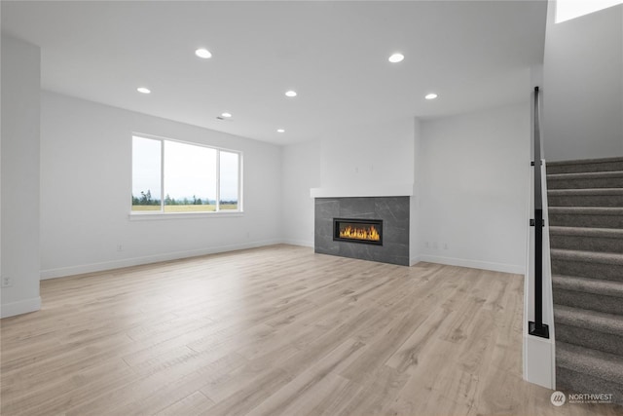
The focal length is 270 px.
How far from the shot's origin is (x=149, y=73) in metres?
3.34

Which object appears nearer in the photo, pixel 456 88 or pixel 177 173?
pixel 456 88

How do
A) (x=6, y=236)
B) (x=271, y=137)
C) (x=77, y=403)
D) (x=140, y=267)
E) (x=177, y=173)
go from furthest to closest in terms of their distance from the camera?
(x=271, y=137), (x=177, y=173), (x=140, y=267), (x=6, y=236), (x=77, y=403)

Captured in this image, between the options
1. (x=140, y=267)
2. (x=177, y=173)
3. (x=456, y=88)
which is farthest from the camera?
(x=177, y=173)

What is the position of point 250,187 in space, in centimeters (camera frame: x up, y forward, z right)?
(51, 679, -152)

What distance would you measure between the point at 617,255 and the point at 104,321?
4.26 m

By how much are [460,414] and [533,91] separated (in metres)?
3.30

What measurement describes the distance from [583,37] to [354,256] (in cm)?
506

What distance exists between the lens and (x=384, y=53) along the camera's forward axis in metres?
2.85

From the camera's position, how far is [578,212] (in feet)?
8.25

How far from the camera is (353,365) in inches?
71.1

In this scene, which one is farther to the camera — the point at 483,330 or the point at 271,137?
the point at 271,137

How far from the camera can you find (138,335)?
2.22m

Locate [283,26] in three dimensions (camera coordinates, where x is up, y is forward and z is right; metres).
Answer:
(1.62, 2.43, -0.25)

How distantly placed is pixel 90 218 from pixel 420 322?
4.93 meters

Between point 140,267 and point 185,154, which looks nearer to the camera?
point 140,267

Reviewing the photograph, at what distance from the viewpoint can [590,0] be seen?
168 inches

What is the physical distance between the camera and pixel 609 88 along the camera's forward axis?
402 cm

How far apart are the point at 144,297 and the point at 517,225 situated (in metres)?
5.32

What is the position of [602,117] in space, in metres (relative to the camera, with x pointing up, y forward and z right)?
(1.35, 4.04, 4.32)

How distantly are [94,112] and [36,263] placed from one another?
8.82 ft

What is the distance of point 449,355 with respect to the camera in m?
1.94

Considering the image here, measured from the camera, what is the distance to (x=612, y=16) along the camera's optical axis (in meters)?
4.07
